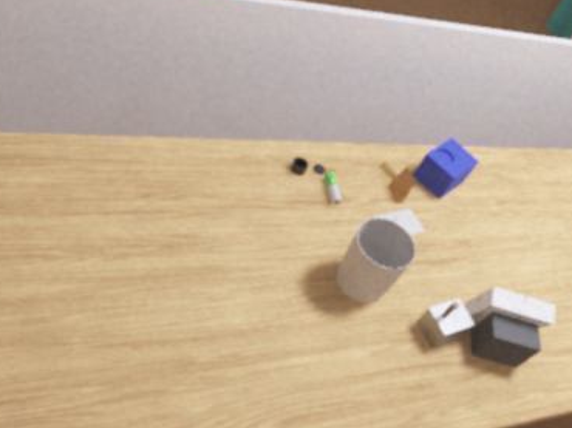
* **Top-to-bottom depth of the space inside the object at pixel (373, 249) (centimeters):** 10.2
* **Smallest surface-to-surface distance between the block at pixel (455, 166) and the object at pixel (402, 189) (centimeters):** 5.6
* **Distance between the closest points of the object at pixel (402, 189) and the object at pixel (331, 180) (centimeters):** 11.5
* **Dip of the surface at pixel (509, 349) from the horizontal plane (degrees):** 89
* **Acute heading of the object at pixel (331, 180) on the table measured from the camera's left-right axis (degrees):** 80
